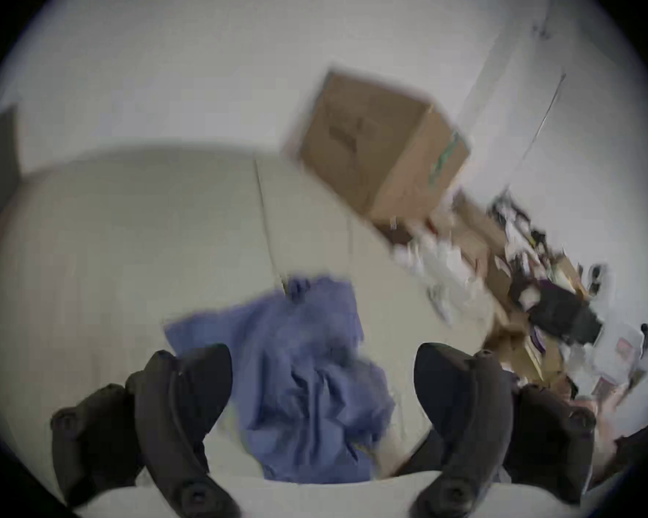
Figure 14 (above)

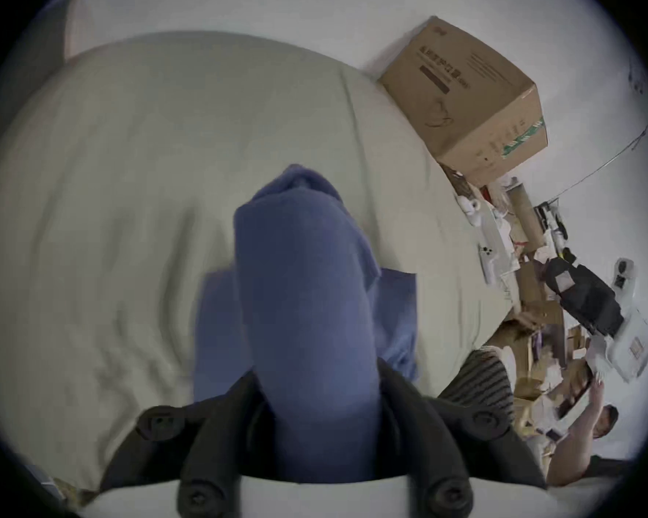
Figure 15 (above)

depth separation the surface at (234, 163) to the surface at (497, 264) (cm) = 30
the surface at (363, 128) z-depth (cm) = 43
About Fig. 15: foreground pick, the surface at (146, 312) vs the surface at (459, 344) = surface at (146, 312)
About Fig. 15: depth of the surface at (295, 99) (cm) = 35
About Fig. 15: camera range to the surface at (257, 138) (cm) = 27
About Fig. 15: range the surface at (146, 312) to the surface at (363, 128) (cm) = 53
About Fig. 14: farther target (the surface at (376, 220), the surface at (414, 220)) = surface at (414, 220)
